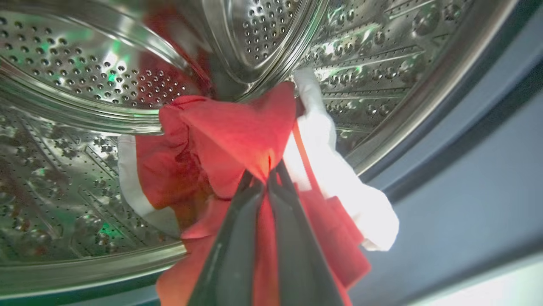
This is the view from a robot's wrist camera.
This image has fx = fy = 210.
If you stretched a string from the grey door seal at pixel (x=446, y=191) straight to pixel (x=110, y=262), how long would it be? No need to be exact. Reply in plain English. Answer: Estimated: 24 centimeters.
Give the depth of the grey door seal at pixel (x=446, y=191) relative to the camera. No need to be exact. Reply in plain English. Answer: Its depth is about 12 centimeters.
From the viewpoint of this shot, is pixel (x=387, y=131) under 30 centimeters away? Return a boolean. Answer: True
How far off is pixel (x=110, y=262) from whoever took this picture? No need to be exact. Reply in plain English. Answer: The depth is 16 centimeters.
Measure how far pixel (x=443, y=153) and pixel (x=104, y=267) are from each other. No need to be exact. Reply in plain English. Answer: Roughly 25 centimeters in a straight line.
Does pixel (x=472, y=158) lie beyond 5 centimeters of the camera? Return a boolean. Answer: True
